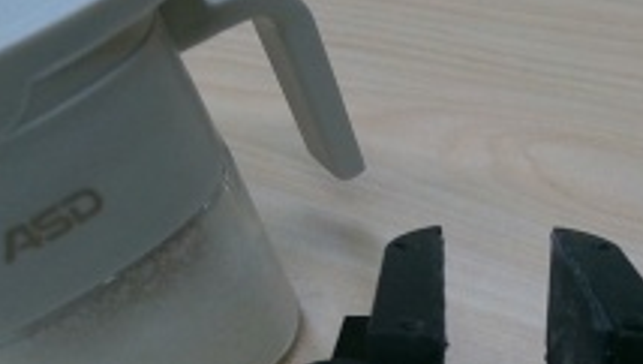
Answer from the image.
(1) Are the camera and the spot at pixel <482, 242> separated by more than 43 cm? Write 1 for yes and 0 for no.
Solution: 0
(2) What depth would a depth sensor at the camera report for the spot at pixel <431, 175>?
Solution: about 22.4 cm
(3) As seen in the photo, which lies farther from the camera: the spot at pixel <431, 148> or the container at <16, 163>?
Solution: the spot at pixel <431, 148>
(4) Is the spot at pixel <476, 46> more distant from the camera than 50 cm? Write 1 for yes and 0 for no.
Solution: 0
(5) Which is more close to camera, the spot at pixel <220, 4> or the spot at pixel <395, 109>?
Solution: the spot at pixel <220, 4>
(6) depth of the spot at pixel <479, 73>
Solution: about 25.8 cm
